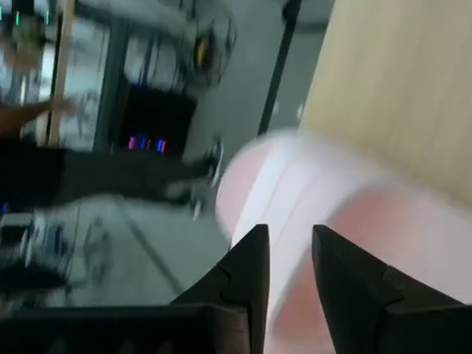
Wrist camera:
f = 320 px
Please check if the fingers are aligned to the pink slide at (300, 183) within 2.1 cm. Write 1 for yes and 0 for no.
1
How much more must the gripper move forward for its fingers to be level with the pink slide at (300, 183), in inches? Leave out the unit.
2.0
